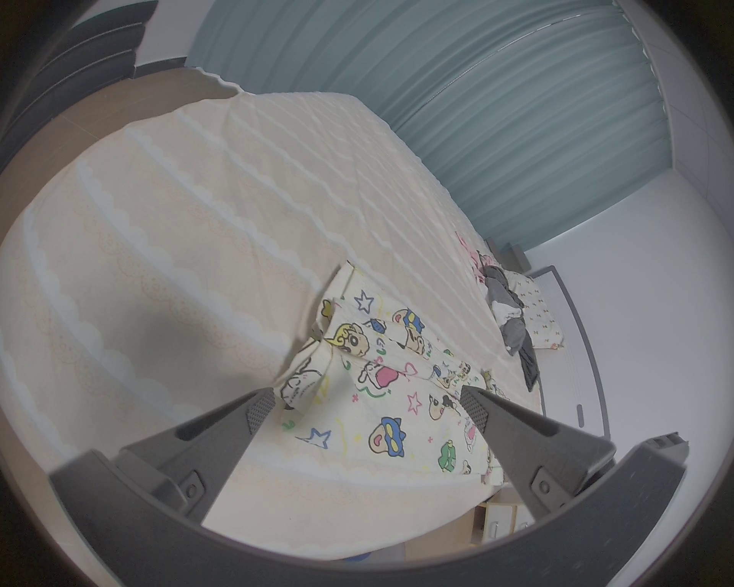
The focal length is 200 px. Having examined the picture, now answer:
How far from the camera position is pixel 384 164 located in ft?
1.67

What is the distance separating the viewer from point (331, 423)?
12.7 cm

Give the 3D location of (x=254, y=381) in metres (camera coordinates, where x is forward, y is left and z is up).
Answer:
(0.123, 0.080, -0.064)

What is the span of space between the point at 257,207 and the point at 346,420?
0.723 ft

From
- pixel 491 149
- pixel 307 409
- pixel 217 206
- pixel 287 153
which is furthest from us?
pixel 491 149

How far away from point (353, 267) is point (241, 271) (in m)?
0.11

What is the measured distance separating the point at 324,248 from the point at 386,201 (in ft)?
0.82

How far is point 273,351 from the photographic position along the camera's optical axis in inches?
5.61

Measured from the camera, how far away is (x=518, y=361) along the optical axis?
2.492 ft

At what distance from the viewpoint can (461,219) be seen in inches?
39.98

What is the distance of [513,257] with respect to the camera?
1.67 m

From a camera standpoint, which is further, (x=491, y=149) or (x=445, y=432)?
(x=491, y=149)

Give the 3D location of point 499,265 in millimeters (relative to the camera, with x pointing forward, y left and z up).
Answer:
(1500, -1153, 243)

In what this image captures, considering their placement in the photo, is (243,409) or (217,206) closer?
(243,409)

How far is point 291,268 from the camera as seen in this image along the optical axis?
0.18 meters

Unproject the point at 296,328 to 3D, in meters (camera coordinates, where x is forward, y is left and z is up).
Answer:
(0.164, 0.060, -0.031)

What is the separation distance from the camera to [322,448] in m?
0.13

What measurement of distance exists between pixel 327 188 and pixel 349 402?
284 mm

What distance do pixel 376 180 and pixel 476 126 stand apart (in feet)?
4.02

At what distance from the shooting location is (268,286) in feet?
0.53

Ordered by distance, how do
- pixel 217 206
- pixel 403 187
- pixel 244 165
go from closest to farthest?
pixel 217 206, pixel 244 165, pixel 403 187

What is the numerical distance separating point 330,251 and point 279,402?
167 mm

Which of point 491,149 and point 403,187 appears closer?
point 403,187
